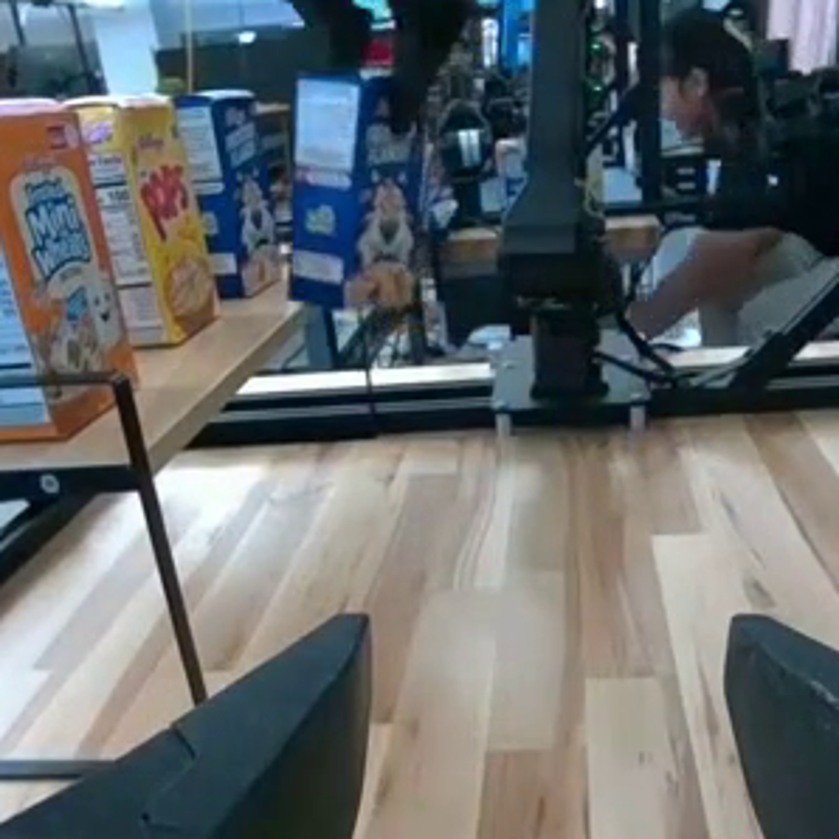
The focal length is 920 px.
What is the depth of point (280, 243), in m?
0.637
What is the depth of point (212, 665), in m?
0.474
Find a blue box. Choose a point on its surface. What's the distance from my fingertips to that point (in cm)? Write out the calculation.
Where the fingertips would meet: pixel (564, 660), depth ≈ 11.0 cm
Blue box: pixel (356, 173), depth ≈ 47.8 cm
Forward = object depth - fingertip depth = 47.8 - 11.0 = 36.8 cm
Right of the fingertips ≈ -7.5 cm
Down from the fingertips ≈ -19.1 cm
Total distance = √(forward² + right² + down²) = √(36.8² + (-7.5)² + (-19.1)²) = 42.1 cm
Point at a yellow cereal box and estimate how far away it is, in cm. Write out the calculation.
Location: (130, 144)
Edges: (121, 98), (179, 341)
Size in pixels = √((179 - 121)² + (341 - 98)²) = 250 px
Physical size ≈ 12.2 cm
Distance = focal length × physical size / size in pixels = 920 × 12.2 / 250 = 44.9 cm
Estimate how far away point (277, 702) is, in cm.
8.0
